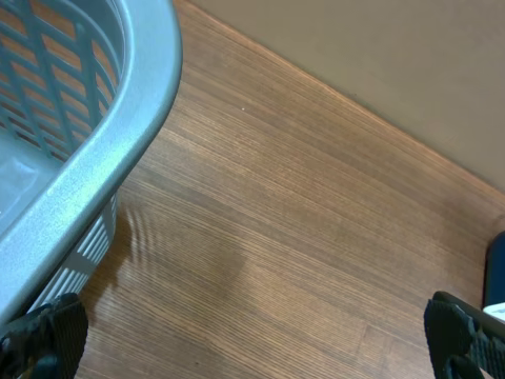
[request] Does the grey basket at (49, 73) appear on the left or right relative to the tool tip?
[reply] left
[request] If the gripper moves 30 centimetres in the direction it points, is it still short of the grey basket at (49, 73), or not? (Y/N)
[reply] N
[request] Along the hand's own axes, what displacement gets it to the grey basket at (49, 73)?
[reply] 12.8 centimetres to the left, 4.5 centimetres up, 14.8 centimetres forward
